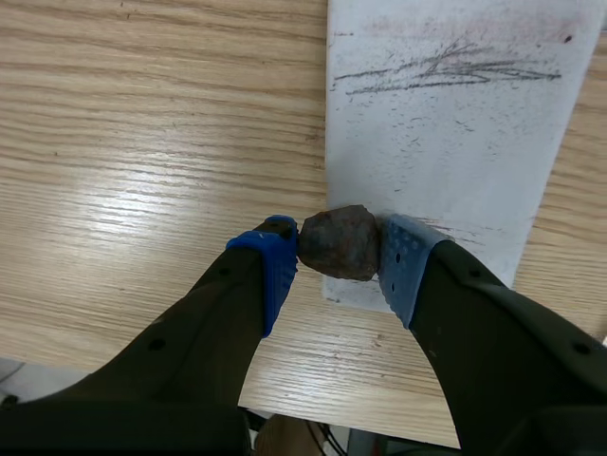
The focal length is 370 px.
Give me the range from the camera to the mineral. Report lengths in cm. Number only.
Answer:
12.8
How wide does the hand have to open to take the mineral in cm? Number only.
Answer:
3.0
I need to know which of the desk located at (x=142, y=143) and the white streak plate is farther from the camera.
Answer:
desk
